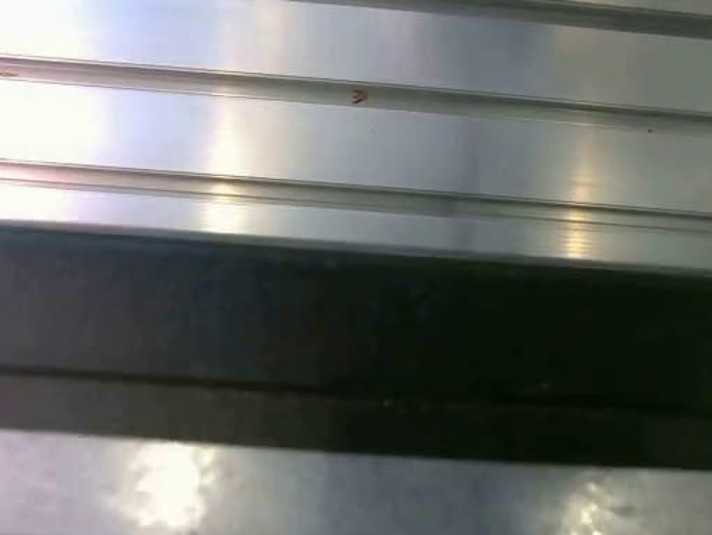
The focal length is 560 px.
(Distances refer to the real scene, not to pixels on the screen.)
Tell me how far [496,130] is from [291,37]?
0.287 ft

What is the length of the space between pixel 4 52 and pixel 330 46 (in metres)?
0.123

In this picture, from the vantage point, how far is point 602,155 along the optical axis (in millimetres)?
212

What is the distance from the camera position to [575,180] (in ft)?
0.693

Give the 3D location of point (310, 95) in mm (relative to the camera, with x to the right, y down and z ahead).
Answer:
(-17, -67, 216)

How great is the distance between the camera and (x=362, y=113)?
0.706 feet

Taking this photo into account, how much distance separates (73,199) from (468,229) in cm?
15.0

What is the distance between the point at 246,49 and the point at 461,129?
0.088m

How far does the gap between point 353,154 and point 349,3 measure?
6.0cm

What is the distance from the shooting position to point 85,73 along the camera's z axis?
0.215m

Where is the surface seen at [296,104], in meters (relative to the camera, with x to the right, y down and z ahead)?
(-0.023, -0.063, 0.216)

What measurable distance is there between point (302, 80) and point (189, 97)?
0.044 m

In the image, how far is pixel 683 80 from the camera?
21.0cm

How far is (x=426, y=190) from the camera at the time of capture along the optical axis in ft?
0.694

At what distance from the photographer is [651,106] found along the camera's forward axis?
20.9cm

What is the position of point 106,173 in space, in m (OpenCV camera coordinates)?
(-0.095, -0.036, 0.215)

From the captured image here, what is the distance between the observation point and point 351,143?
21.4 centimetres

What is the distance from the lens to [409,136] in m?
0.214
